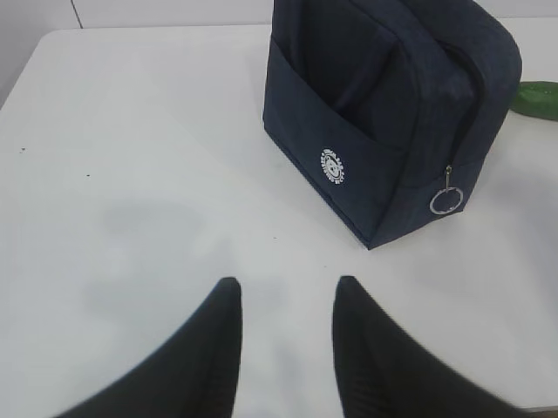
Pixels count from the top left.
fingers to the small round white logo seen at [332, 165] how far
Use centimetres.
27.7 centimetres

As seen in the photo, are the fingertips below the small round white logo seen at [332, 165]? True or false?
true

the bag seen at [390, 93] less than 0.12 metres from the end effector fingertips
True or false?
false

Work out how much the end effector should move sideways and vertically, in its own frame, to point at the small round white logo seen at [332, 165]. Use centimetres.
4.4 centimetres to the right and 4.2 centimetres down

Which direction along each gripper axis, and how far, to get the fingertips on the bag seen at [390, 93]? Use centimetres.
7.4 centimetres to the right, 3.1 centimetres up and 20.7 centimetres forward

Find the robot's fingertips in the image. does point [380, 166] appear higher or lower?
higher

